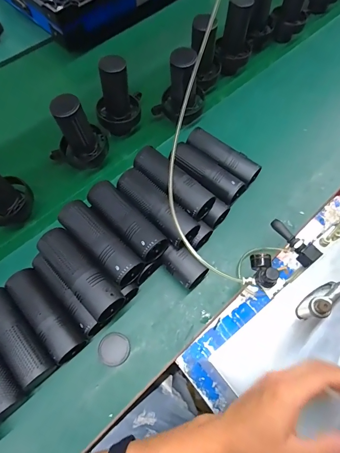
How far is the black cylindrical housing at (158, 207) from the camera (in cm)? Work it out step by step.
Edge pixels: (123, 173), (192, 240)
Physical size: about 16.8 cm
Apparent size = sqrt((192 - 123)^2 + (240 - 173)^2) = 96 px
Focal length: about 300 px
Depth = focal length * physical size / apparent size = 300 * 16.8 / 96 = 52.5 cm
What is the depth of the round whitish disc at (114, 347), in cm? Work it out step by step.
Edge pixels: (114, 332), (114, 366)
Physical size: about 5.8 cm
Apparent size = 366 - 332 = 34 px
Depth = focal length * physical size / apparent size = 300 * 5.8 / 34 = 51.2 cm
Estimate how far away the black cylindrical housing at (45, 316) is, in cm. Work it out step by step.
Edge pixels: (17, 271), (74, 355)
Physical size: about 16.9 cm
Apparent size = sqrt((74 - 17)^2 + (355 - 271)^2) = 102 px
Depth = focal length * physical size / apparent size = 300 * 16.9 / 102 = 49.7 cm
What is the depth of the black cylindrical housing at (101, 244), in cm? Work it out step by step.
Edge pixels: (64, 206), (136, 278)
Physical size: about 16.9 cm
Apparent size = sqrt((136 - 64)^2 + (278 - 206)^2) = 102 px
Depth = focal length * physical size / apparent size = 300 * 16.9 / 102 = 49.7 cm
